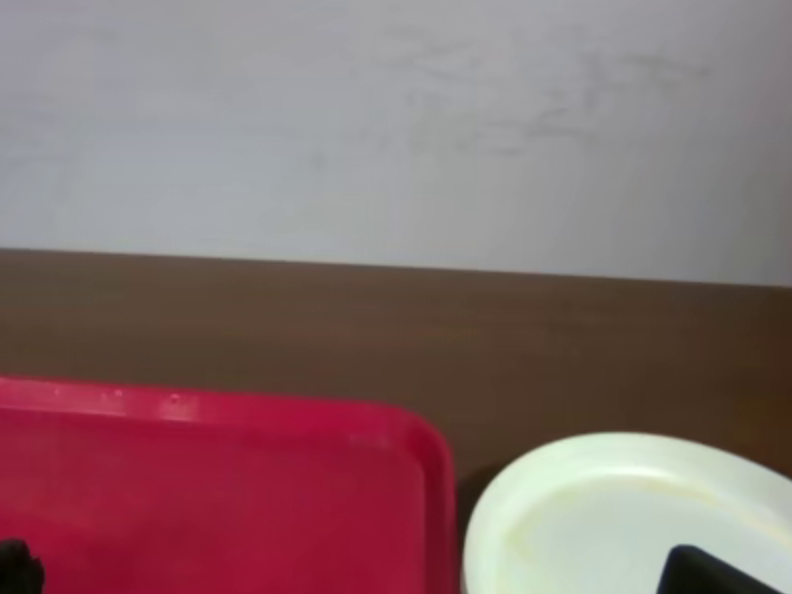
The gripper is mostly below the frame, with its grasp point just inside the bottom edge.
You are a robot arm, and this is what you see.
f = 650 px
L/R of the plate at [615, 497] w.r.t. gripper = Right
the plate at [615, 497] approach depth from the fingertips = 7.7 inches
